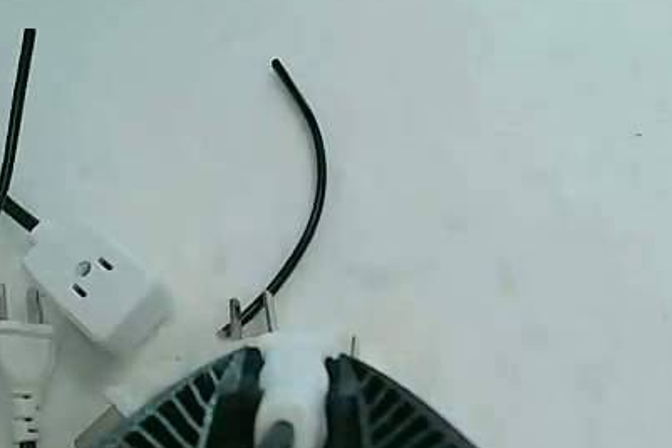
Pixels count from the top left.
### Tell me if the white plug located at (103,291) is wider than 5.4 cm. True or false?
false

